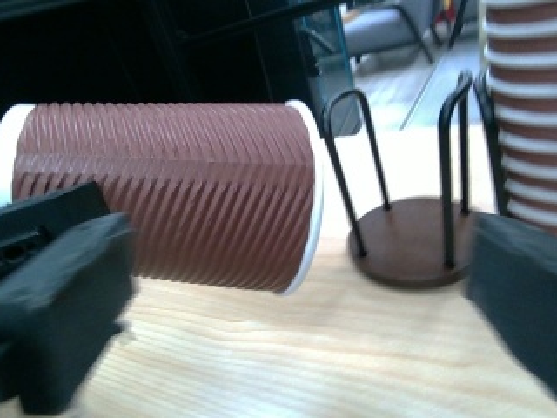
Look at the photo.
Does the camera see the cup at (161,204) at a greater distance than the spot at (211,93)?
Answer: Nope.
